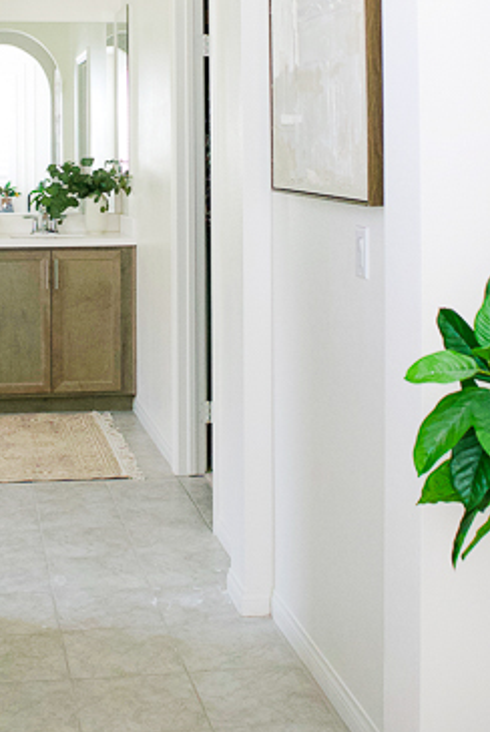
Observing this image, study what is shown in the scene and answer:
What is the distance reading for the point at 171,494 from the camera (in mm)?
4584

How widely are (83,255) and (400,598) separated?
4016mm

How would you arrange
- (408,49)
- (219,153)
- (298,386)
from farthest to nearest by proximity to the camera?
(219,153)
(298,386)
(408,49)

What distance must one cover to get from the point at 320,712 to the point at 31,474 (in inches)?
92.3

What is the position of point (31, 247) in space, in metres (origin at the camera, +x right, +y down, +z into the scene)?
(-1.08, -0.59, 5.82)

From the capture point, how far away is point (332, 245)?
105 inches

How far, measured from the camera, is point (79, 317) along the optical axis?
593 centimetres

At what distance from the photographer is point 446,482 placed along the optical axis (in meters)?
1.69

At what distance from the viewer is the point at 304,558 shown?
3055 millimetres

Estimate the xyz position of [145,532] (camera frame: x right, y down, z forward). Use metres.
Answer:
(-0.35, 0.57, 4.11)

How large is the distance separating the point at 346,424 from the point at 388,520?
0.50 meters

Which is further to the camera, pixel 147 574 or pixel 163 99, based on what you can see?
pixel 163 99

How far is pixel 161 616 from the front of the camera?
3371 millimetres

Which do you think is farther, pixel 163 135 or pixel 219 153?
pixel 163 135

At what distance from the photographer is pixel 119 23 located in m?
5.97

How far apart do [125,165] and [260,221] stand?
2.98 metres

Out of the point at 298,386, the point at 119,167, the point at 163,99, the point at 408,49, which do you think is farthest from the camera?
the point at 119,167

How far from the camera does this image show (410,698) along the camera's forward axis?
2.12 meters

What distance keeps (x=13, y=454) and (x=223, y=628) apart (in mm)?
2165

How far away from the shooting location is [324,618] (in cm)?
291

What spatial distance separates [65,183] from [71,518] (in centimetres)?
246

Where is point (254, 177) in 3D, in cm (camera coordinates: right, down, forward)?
(3, -52, 320)
